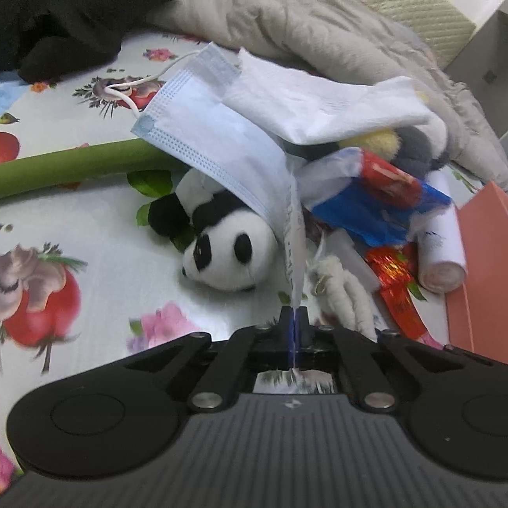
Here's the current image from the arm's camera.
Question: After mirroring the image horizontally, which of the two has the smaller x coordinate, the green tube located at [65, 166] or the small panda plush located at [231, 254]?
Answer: The small panda plush.

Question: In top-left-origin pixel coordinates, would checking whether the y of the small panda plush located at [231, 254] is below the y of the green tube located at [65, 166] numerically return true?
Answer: No.

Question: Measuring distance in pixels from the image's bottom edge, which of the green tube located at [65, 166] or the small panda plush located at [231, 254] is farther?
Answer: The green tube.

